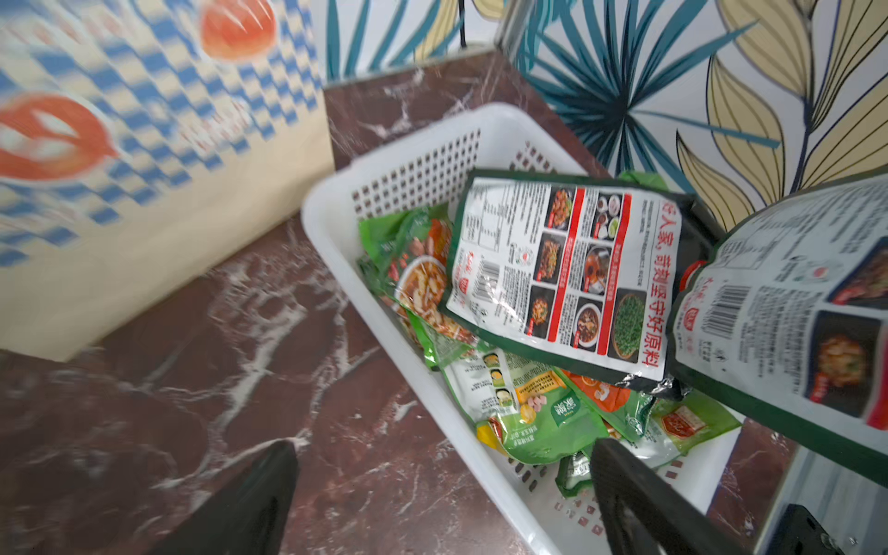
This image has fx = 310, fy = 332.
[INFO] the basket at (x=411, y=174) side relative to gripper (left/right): left
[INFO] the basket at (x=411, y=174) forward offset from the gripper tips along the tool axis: 254 mm
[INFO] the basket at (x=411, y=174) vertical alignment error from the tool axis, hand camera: 33 mm up
